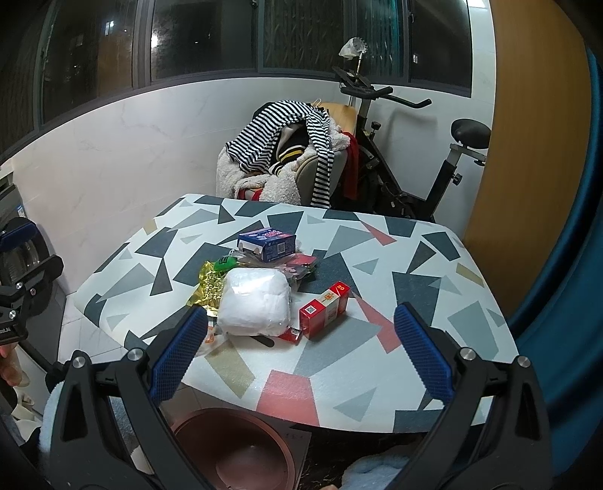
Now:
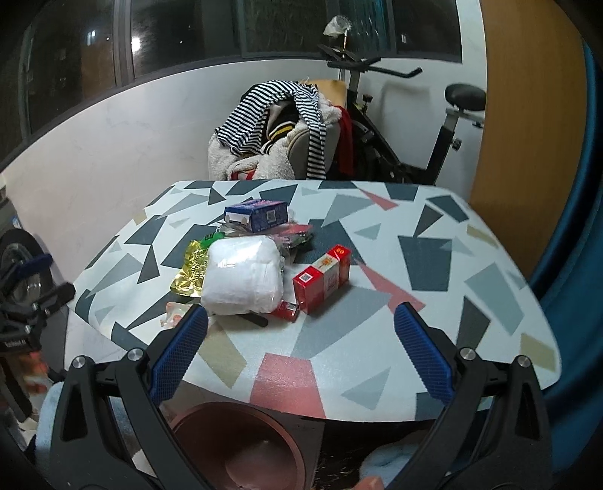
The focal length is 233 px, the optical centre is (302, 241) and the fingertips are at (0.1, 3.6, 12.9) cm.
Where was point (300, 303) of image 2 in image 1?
[303, 329]
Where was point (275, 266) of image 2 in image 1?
[285, 298]
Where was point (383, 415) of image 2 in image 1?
[368, 427]
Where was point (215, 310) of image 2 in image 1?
[229, 330]
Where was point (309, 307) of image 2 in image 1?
[311, 332]
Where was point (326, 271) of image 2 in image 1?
[328, 305]
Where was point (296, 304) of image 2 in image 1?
[299, 330]
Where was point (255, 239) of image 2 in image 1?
[268, 272]
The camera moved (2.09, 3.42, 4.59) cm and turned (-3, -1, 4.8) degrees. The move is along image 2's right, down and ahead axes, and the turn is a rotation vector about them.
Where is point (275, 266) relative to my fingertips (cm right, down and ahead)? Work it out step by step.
In image 1: (285, 298)
Lens distortion: too large to triangulate
Estimated depth: about 28.6 cm
Right of the camera = (x - centre x) * depth / focal length = (275 - 302) * 28.6 / 233 = -3.3 cm
Down from the camera = (y - centre y) * depth / focal length = (266 - 241) * 28.6 / 233 = 3.1 cm
From the fingertips = (right, down, depth) - fingertips = (-3.3, 3.1, 28.6) - (0.1, 3.6, 12.9) = (-3.4, -0.5, 15.7) cm
Between the fingers? no
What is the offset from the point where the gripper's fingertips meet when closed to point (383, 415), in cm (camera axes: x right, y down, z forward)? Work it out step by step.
In image 1: (368, 427)
Lens distortion: too large to triangulate
Estimated depth: about 17.9 cm
Right of the camera: about 8.5 cm
Down from the camera: about 18.1 cm
From the fingertips = (right, down, depth) - fingertips = (8.5, 18.1, 17.9) - (0.1, 3.6, 12.9) = (8.4, 14.5, 5.0) cm
Between the fingers? no
